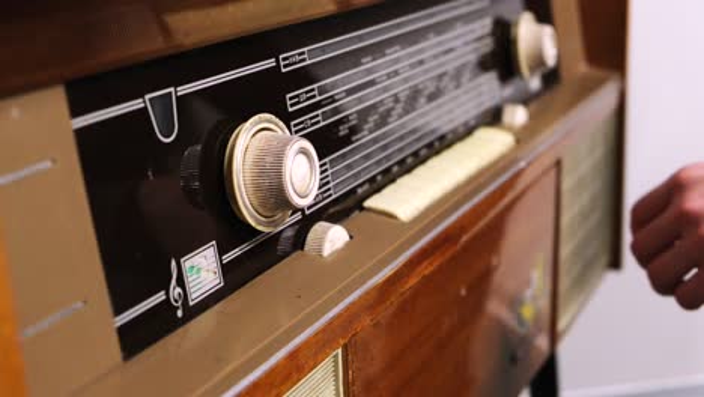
the speaker grille at column 587, row 217 depth (inches):
38
grip width for the radio tuning dial at column 270, row 172 (inches):
2
camera depth of the radio tuning dial at column 270, row 172 (inches):
24
